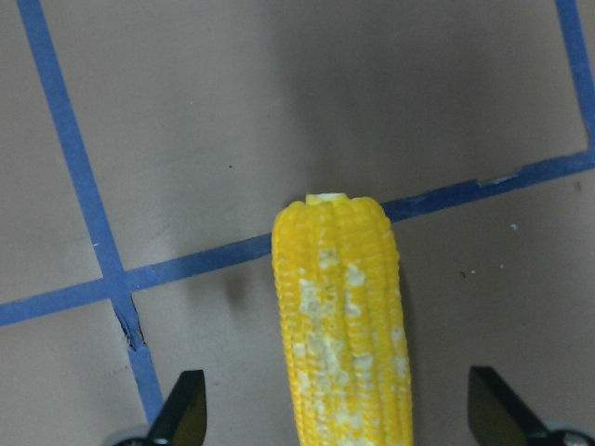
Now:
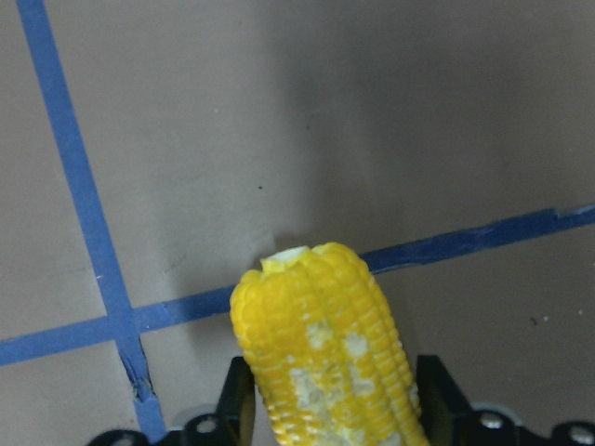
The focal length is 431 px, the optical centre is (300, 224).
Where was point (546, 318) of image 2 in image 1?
[473, 271]
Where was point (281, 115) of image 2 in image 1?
[246, 105]
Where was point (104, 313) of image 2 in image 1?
[100, 276]
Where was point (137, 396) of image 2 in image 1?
[130, 345]
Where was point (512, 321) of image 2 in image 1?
[445, 275]
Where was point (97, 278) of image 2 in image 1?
[93, 245]
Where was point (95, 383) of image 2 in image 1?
[94, 335]
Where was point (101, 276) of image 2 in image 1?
[97, 244]
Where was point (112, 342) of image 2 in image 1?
[108, 300]
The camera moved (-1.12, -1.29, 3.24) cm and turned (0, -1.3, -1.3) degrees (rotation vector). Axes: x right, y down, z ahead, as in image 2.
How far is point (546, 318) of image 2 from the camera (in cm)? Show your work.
Same point in image 1: (473, 271)
Lens distortion: small
Corrected for the turn = (473, 271) rotated by (0, 1.3, 1.3) degrees = (483, 276)
Parallax in x = 483 - 546 = -63 px
Pixels from centre = 483 - 300 = 183 px
Depth = (focal length * move right - pixels from centre * move ahead) / parallax = (431 * (-1.12) - 183 * 3.24) / (-63) = (-482.72 - 592.92) / (-63) = -1075.64 / (-63) = 17.1 cm
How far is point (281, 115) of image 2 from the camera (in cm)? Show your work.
Same point in image 1: (246, 105)
Lens distortion: small
Corrected for the turn = (246, 105) rotated by (0, 1.3, 1.3) degrees = (259, 104)
Parallax in x = 259 - 281 = -22 px
Pixels from centre = 259 - 300 = -41 px
Depth = (focal length * move right - pixels from centre * move ahead) / parallax = (431 * (-1.12) - (-41) * 3.24) / (-22) = (-482.72 - (-132.84)) / (-22) = -349.88 / (-22) = 15.9 cm
